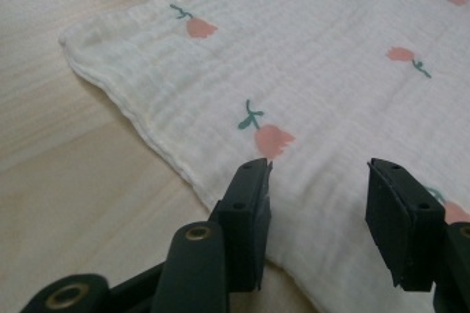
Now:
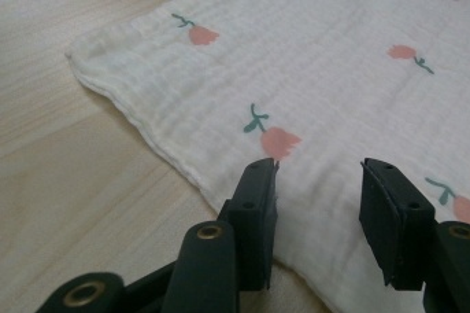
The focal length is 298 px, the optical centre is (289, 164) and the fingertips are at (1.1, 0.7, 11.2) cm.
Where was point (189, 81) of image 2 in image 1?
[185, 75]
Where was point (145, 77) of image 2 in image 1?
[141, 69]
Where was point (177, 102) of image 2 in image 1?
[172, 95]
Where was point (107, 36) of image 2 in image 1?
[103, 24]
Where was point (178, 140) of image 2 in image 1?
[172, 135]
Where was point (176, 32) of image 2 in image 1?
[173, 23]
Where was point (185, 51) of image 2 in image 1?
[182, 43]
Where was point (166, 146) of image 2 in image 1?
[160, 140]
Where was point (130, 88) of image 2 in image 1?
[125, 80]
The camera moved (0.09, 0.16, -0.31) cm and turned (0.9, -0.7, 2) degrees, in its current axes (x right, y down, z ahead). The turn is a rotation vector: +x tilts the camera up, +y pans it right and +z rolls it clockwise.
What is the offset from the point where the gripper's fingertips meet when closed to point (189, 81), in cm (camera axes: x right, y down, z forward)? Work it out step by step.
In image 1: (185, 75)
Lens distortion: small
Without the rotation = (185, 75) rotated by (-0.9, 0.7, -2) degrees = (187, 84)
Shift in y = 84 - 81 = 3 px, too small to triangulate
Depth ≈ 13.1 cm
Right of the camera = (x - centre x) · depth / focal length = (189 - 289) · 13.1 / 298 = -4.4 cm
Down from the camera = (y - centre y) · depth / focal length = (81 - 164) · 13.1 / 298 = -3.6 cm
Offset = (right, down, depth) - fingertips = (-4.4, -3.6, 13.1) - (1.1, 0.7, 11.2) = (-5.5, -4.3, 1.9) cm
If I closed now, would that point be between the fingertips? no
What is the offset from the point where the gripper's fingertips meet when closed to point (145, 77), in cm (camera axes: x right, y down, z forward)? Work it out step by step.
In image 1: (141, 69)
Lens distortion: small
Without the rotation = (141, 69) rotated by (-0.9, 0.7, -2) degrees = (143, 80)
Shift in y = 80 - 77 = 3 px, too small to triangulate
Depth ≈ 12.6 cm
Right of the camera = (x - centre x) · depth / focal length = (145 - 289) · 12.6 / 298 = -6.1 cm
Down from the camera = (y - centre y) · depth / focal length = (77 - 164) · 12.6 / 298 = -3.7 cm
Offset = (right, down, depth) - fingertips = (-6.1, -3.7, 12.6) - (1.1, 0.7, 11.2) = (-7.2, -4.4, 1.4) cm
If I closed now, would that point be between the fingertips? no
